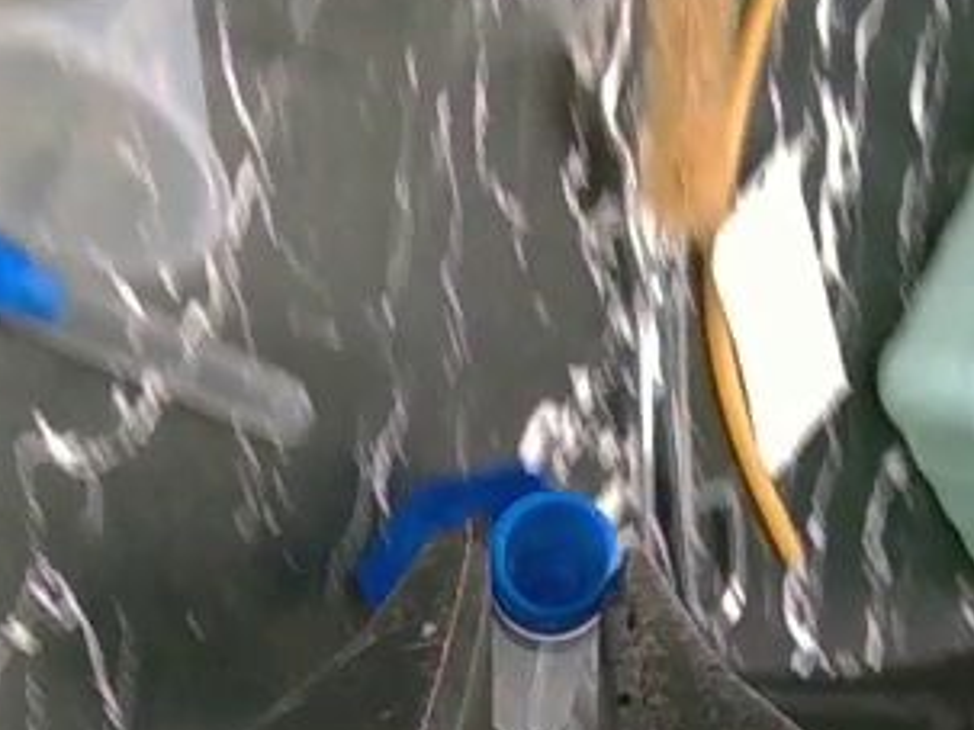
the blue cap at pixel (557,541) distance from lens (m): 0.138
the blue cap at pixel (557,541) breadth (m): 0.013
